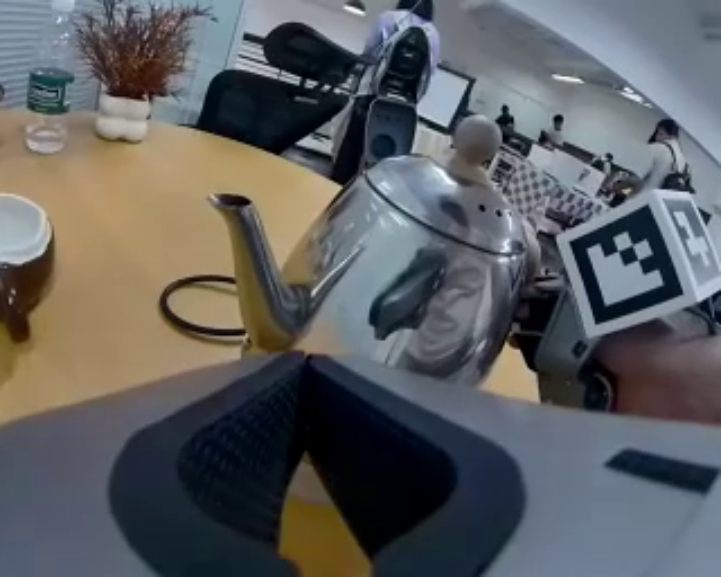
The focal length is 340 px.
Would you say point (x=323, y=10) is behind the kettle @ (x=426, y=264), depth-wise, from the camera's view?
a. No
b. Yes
b
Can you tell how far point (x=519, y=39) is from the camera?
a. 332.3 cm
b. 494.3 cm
a
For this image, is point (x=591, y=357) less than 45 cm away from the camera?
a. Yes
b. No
a
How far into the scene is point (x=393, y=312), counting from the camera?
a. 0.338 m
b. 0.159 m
b
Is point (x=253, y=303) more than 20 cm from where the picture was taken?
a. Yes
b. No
b
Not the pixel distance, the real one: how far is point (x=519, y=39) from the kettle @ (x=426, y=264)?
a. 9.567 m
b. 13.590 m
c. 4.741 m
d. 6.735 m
c
